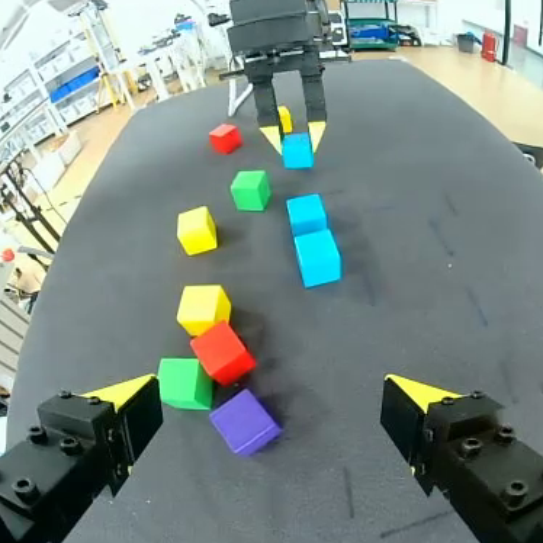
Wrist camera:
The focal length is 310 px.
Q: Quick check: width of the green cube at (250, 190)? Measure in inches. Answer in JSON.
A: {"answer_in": 1.5}
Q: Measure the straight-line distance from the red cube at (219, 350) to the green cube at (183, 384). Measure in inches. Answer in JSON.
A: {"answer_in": 1.3}
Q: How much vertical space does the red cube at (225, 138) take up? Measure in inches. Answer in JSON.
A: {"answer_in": 1.1}
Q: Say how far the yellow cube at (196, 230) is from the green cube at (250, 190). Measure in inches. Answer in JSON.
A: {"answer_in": 2.6}
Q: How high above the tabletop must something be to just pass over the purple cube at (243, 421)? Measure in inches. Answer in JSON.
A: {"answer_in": 1.2}
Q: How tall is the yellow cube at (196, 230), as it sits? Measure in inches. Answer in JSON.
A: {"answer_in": 1.2}
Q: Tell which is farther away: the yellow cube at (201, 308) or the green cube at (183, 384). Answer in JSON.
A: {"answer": "yellow cube"}
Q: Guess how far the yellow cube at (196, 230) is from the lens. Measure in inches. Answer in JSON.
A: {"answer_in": 10.6}
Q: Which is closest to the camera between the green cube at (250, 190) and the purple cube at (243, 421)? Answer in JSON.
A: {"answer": "purple cube"}
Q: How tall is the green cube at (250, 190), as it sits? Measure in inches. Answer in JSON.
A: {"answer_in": 1.2}
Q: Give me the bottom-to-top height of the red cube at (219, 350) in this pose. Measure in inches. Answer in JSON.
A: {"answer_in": 1.2}
